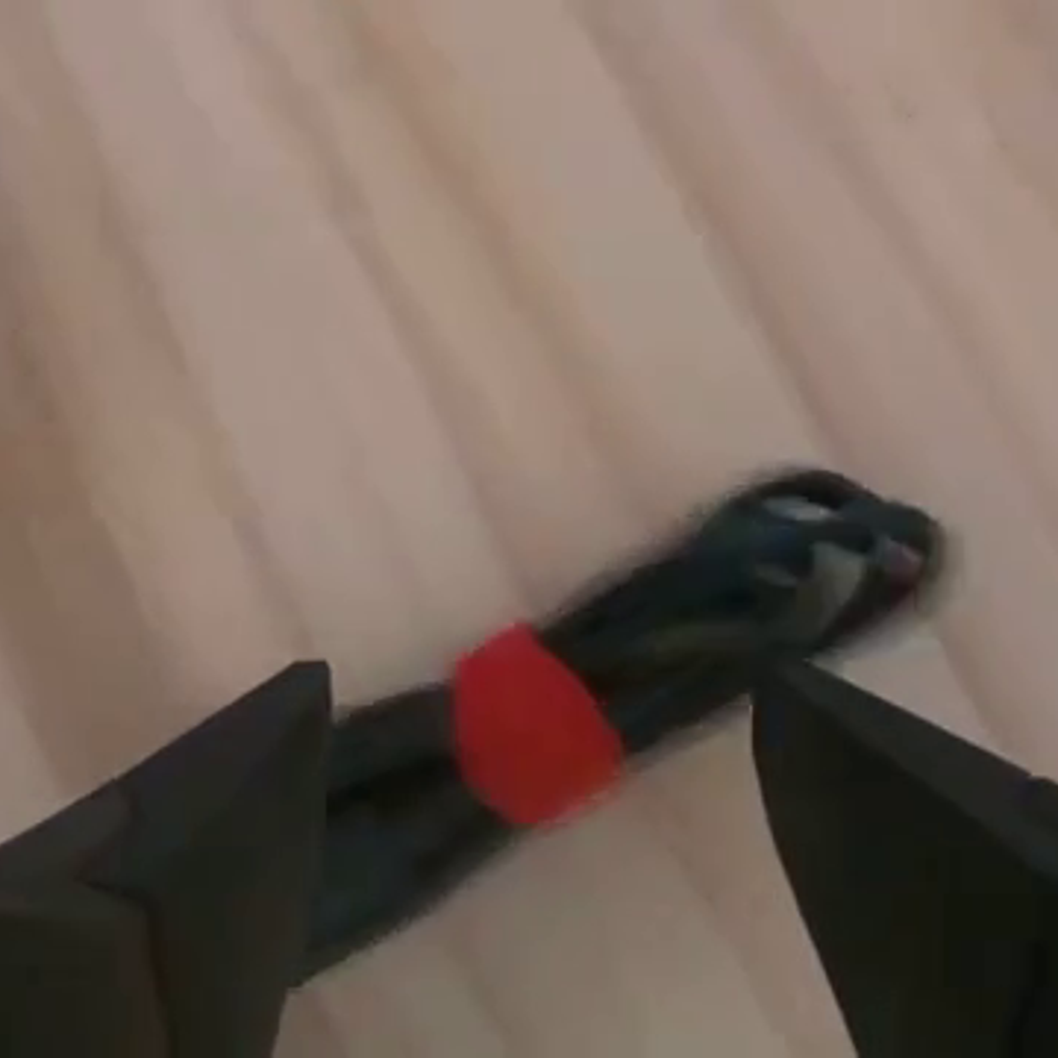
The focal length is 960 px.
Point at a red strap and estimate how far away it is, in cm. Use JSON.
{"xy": [536, 736], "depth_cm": 13.3}
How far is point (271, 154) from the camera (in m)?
0.173
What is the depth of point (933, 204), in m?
0.162
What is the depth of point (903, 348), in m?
0.159
